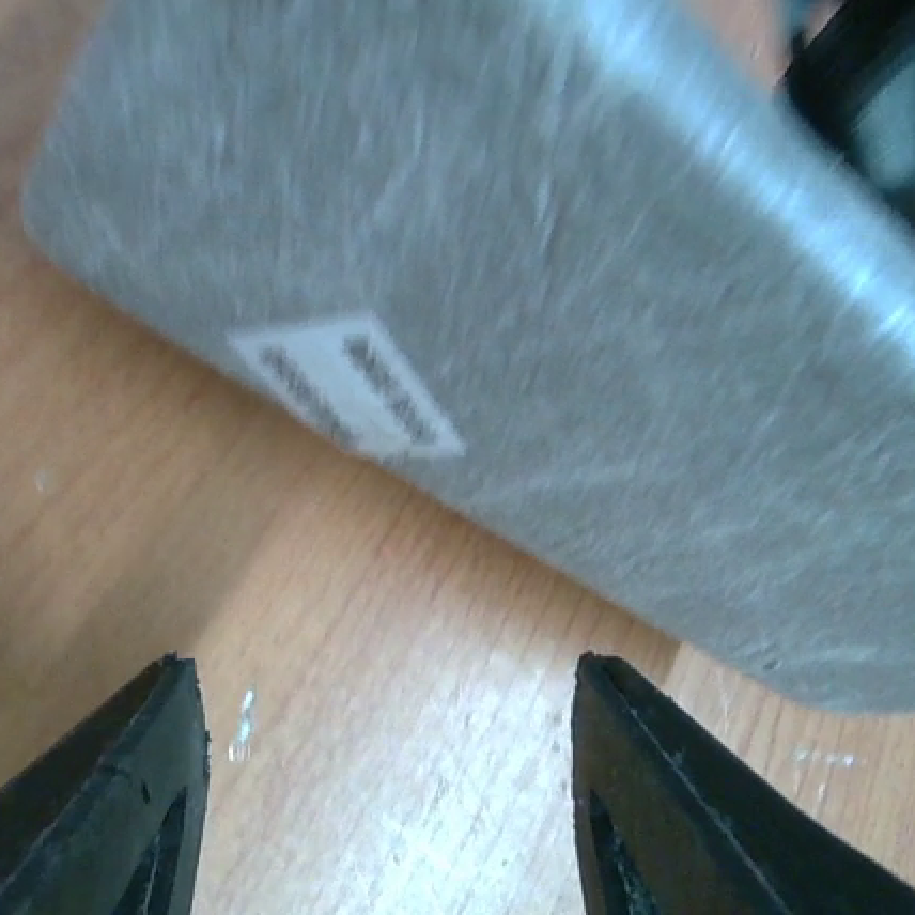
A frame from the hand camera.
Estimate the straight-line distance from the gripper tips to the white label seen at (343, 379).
approx 1.5 inches
